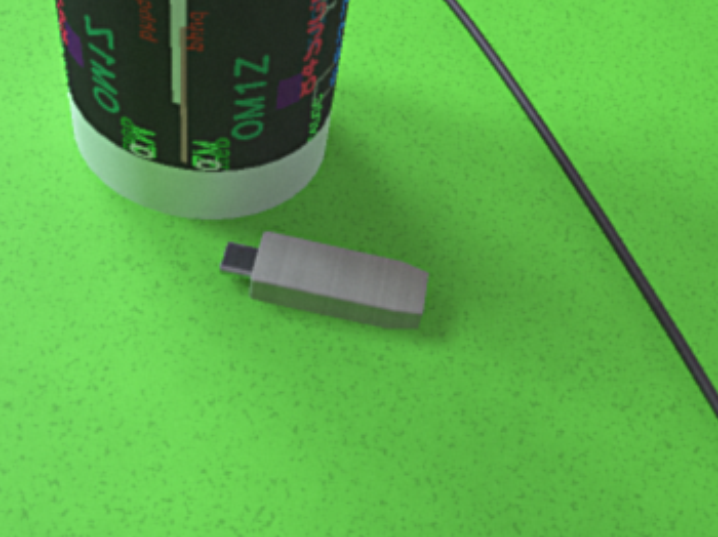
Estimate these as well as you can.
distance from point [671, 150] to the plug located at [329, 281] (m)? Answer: 0.111
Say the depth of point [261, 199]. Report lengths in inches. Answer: 8.2
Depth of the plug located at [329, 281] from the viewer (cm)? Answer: 19.3
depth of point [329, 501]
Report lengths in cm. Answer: 17.0
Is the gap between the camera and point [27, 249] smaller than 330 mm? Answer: Yes.
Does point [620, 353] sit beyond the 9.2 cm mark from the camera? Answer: Yes.
